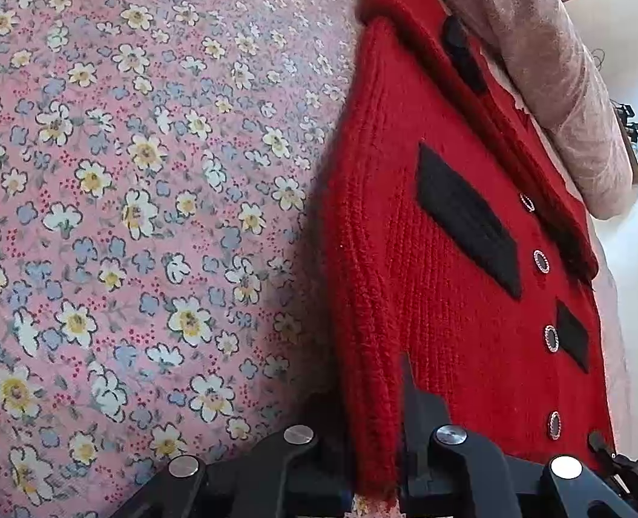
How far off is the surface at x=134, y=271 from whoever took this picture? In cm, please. approximately 8.6 cm
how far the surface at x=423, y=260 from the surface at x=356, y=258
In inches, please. approximately 2.4 in
